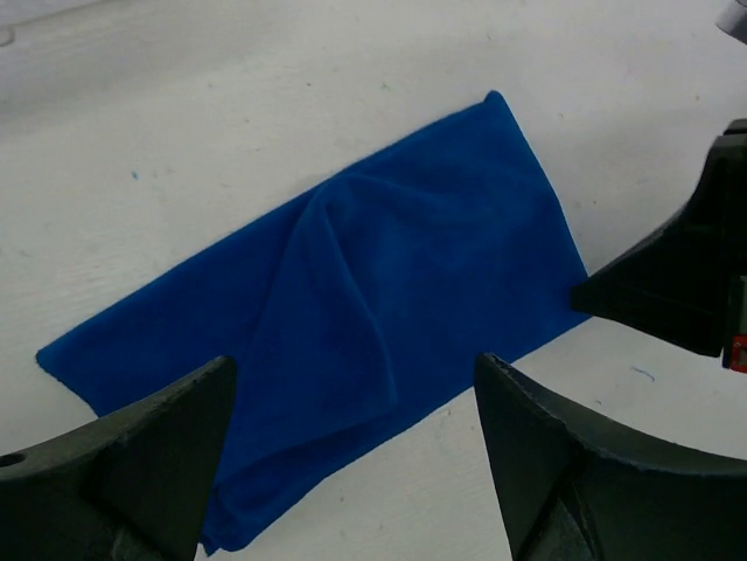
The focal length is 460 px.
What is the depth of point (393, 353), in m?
0.277
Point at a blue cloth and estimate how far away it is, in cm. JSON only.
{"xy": [354, 303], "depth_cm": 27.0}
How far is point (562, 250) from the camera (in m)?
0.305
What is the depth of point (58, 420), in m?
0.236
